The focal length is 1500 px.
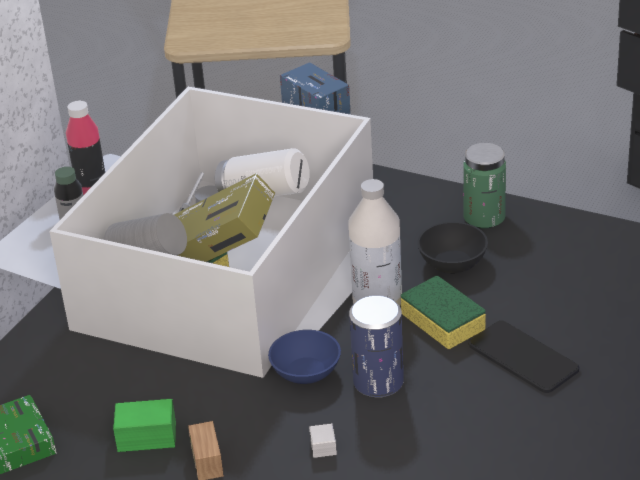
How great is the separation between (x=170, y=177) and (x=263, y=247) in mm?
187

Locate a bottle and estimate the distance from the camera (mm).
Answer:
[375,246], 2007 mm

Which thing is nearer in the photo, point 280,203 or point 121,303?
point 121,303

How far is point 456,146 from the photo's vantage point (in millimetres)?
3946

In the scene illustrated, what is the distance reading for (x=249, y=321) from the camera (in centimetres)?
193.3

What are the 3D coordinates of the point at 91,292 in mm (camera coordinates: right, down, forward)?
(-310, 71, 2025)

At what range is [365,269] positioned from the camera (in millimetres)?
2034

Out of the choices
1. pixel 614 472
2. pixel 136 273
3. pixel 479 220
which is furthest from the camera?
pixel 479 220

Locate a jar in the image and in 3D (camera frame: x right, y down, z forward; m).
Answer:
(484,185), at (0.239, -0.079, 2.177)

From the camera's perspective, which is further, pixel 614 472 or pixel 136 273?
pixel 136 273

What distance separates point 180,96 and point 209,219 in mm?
274

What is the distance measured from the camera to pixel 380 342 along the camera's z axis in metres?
1.880

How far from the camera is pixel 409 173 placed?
2361 mm

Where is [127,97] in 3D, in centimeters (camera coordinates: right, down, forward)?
(-54.8, -40.6, 425.6)

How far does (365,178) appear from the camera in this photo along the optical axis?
220.6 centimetres

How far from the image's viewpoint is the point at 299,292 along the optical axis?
6.713 ft

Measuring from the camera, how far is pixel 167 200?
2.276m

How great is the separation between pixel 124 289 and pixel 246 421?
0.248 m

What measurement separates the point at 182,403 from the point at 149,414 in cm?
8.4
